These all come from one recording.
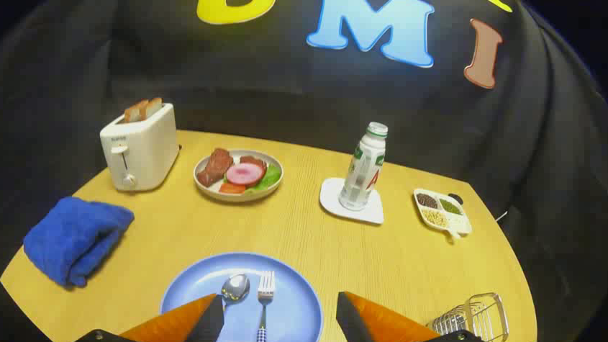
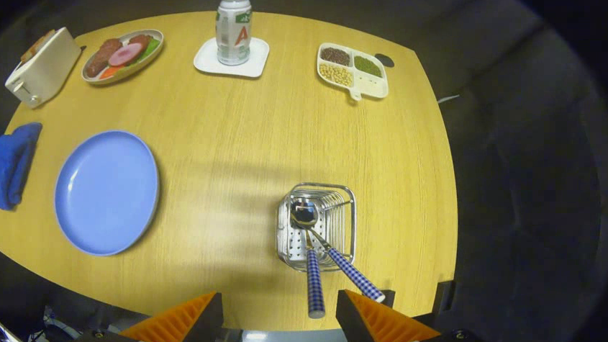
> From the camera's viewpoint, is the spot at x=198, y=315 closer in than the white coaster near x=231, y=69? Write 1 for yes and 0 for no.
1
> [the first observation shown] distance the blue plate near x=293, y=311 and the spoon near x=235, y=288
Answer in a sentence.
Taking depth into account, the blue plate near x=293, y=311 and the spoon near x=235, y=288 are 0.081 m apart.
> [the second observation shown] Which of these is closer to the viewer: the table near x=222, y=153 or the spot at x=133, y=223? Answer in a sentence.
Comparing the table near x=222, y=153 with the spot at x=133, y=223, the nearer to the camera is the spot at x=133, y=223.
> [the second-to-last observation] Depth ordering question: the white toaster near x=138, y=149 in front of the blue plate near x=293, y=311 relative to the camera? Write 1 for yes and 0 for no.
0
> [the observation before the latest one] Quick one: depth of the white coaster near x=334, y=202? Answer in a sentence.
The white coaster near x=334, y=202 is at a depth of 0.476 m.
